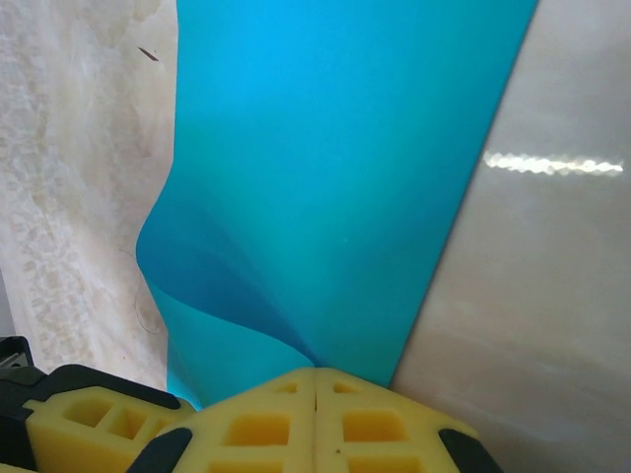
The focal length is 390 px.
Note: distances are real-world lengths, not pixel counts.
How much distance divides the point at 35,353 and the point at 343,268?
476 mm

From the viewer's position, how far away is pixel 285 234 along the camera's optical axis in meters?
0.10

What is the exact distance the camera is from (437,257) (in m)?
0.07

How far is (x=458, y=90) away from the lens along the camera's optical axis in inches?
2.44

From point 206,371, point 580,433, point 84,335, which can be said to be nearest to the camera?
point 580,433

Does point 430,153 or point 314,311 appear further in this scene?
point 314,311

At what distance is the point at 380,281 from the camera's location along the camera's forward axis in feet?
0.26

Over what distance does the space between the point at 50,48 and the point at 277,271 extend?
0.610 feet

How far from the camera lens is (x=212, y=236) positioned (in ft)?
0.38

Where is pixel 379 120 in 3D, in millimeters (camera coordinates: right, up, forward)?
(12, 23, 73)

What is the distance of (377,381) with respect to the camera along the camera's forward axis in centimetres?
8.6

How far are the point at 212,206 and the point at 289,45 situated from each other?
50mm

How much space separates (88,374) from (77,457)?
28mm

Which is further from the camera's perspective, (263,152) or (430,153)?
(263,152)

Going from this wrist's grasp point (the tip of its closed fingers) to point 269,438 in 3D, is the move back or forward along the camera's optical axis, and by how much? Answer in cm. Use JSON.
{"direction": "back", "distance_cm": 2.1}

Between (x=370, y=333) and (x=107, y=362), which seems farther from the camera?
(x=107, y=362)

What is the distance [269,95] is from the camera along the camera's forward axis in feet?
0.29

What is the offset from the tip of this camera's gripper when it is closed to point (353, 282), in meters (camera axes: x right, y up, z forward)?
(0.008, 0.026, -0.009)

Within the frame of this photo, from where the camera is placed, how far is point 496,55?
5.7cm

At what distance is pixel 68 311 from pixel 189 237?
0.712 feet

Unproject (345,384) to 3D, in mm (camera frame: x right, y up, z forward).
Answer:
(6, -30, 81)

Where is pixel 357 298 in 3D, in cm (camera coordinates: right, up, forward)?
(0.9, -1.2, 8.4)

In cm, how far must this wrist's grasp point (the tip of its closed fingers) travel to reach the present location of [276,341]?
1.9

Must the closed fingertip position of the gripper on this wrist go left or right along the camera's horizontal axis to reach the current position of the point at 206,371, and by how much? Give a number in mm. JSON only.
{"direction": "left", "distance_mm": 39}

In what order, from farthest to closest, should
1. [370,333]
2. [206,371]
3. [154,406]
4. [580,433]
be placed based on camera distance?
[206,371]
[154,406]
[370,333]
[580,433]

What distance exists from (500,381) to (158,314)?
0.14 metres

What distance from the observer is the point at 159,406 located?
0.374 feet
